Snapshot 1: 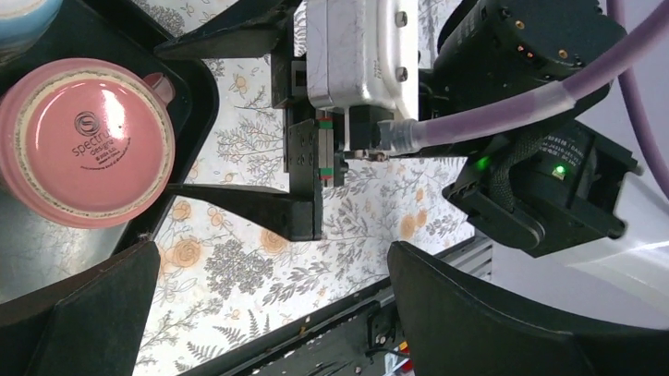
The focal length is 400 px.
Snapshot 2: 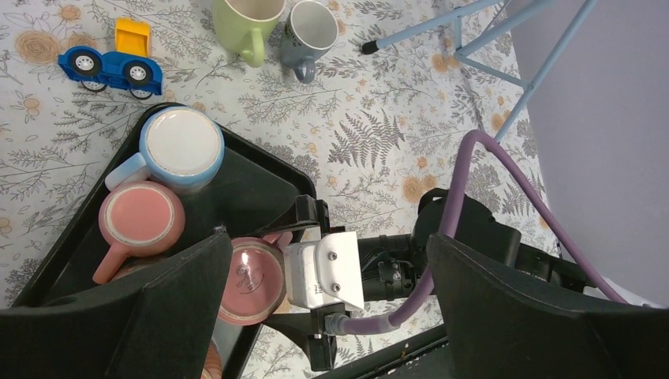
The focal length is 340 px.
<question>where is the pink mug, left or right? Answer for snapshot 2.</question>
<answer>left</answer>
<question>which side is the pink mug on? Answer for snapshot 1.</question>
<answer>left</answer>
